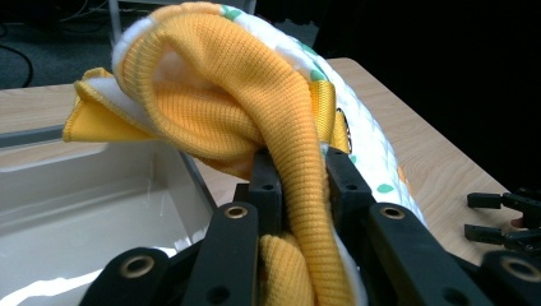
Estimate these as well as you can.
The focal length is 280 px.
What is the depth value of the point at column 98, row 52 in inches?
57.1
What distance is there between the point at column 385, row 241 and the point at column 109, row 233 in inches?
10.7
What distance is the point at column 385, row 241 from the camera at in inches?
2.4
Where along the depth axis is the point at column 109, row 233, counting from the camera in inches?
10.2
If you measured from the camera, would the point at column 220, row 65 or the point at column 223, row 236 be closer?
point at column 223, row 236
